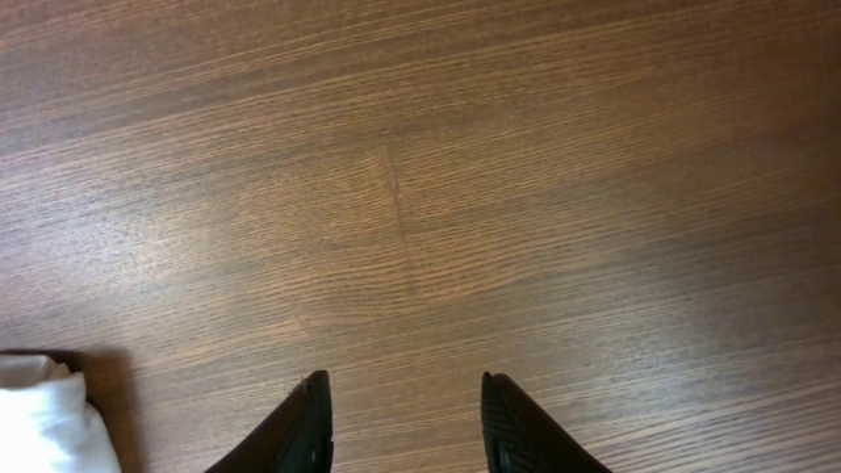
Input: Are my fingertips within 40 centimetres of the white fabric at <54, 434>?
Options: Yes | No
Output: Yes
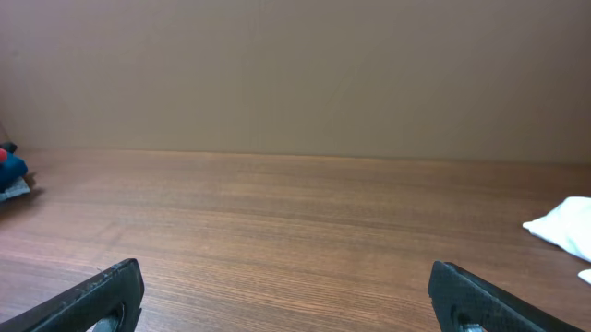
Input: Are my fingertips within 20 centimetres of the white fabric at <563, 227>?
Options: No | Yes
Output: No
